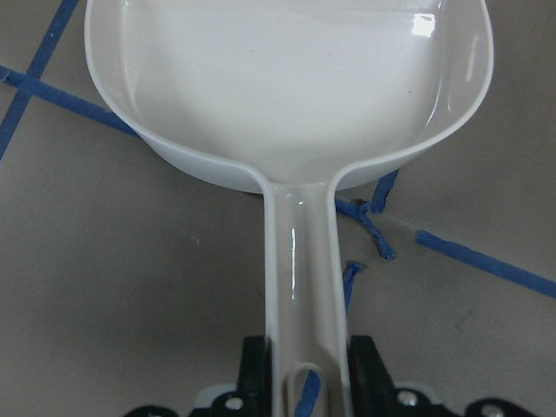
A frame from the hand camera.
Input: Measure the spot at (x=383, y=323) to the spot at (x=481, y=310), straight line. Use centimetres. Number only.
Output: 6.3
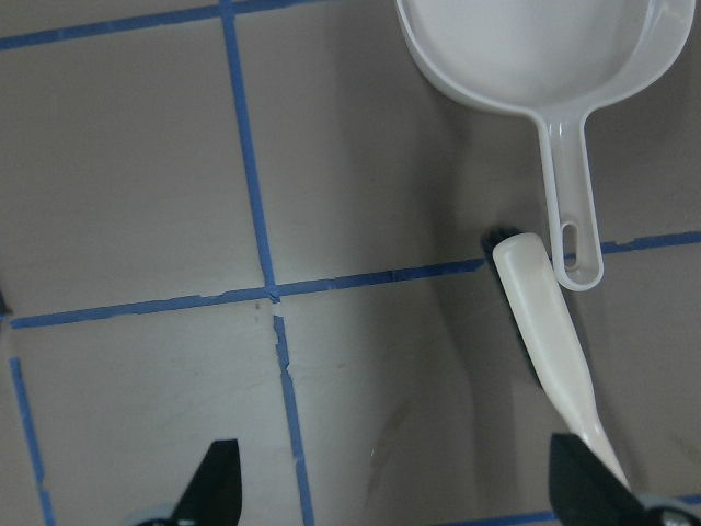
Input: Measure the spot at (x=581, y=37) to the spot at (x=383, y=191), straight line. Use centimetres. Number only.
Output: 20.4
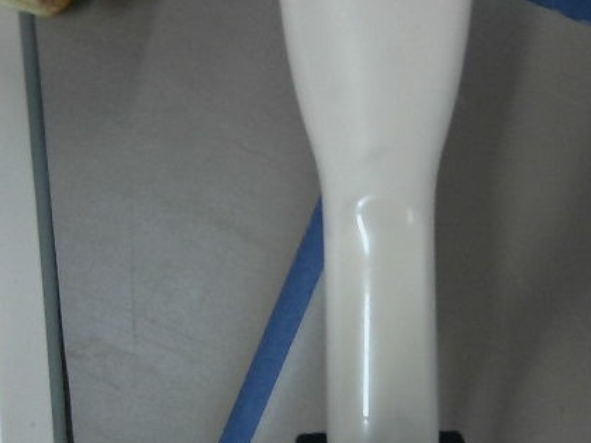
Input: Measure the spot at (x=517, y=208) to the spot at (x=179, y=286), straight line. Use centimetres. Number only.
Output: 11.3
